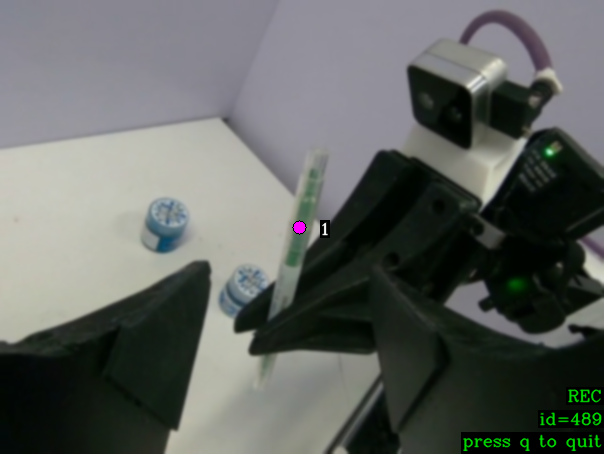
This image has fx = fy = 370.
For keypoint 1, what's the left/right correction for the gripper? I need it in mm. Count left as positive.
-5

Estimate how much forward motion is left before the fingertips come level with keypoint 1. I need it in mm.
15

